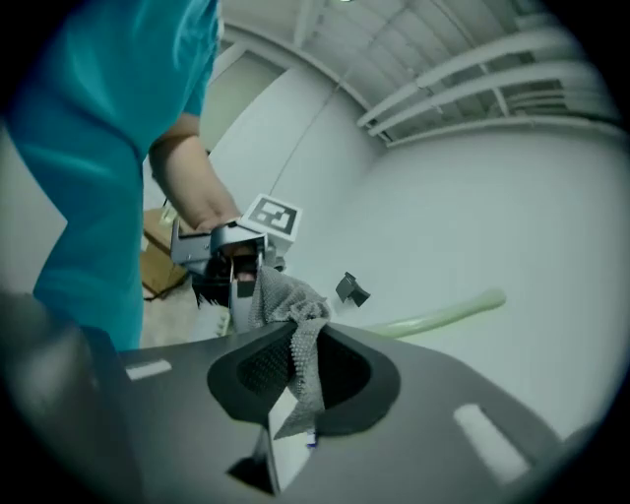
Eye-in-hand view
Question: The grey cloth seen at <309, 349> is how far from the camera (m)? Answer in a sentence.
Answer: The z-distance from the camera to the grey cloth seen at <309, 349> is 0.090 meters.

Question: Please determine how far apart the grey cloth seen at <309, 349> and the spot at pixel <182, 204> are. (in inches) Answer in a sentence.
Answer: A string stretched from the grey cloth seen at <309, 349> to the spot at pixel <182, 204> would measure 10.2 inches.

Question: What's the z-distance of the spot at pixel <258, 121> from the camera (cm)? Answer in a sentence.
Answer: The z-distance from the camera to the spot at pixel <258, 121> is 123.1 centimeters.

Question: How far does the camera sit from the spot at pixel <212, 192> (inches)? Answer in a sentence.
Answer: The spot at pixel <212, 192> lies at roughly 7.7 inches from the camera.

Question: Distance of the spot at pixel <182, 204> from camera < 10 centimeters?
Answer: no

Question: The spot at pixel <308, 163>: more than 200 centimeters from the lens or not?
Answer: no

